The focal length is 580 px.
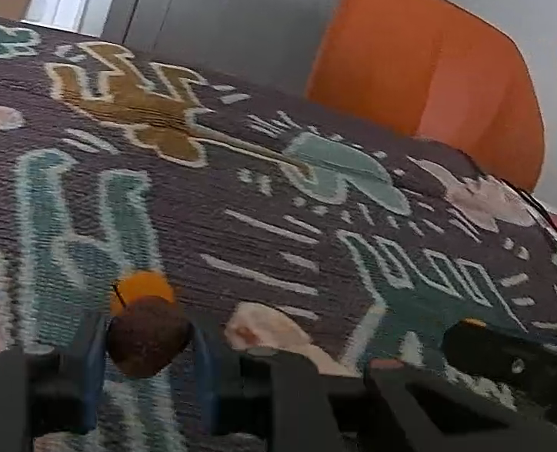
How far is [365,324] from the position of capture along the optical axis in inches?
11.66

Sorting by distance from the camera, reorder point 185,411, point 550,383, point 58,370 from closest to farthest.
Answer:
point 58,370
point 550,383
point 185,411

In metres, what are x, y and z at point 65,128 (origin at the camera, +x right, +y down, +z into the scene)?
(-0.125, -0.058, 0.319)

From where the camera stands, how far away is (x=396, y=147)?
21.96 inches

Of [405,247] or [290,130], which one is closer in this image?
[405,247]

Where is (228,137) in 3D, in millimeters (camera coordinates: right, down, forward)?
(-35, -63, 405)

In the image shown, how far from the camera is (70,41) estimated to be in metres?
0.44

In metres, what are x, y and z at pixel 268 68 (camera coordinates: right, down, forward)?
(-0.024, -0.506, 1.804)

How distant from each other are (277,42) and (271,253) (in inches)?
61.70

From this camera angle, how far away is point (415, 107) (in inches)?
34.94

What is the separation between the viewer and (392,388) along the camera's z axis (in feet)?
0.31

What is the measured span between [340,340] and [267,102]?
0.28 metres

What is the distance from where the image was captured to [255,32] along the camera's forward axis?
1.72m

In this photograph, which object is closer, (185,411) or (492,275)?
(185,411)

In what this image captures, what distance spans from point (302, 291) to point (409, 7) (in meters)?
0.68

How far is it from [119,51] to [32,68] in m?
0.11

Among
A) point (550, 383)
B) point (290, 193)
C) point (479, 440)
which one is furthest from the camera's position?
point (290, 193)

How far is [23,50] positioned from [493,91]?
772 millimetres

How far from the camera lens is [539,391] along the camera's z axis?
16.3 cm

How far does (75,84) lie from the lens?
0.37m

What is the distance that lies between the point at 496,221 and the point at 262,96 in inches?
9.80

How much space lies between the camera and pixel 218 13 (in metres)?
1.65

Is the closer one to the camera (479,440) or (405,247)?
(479,440)
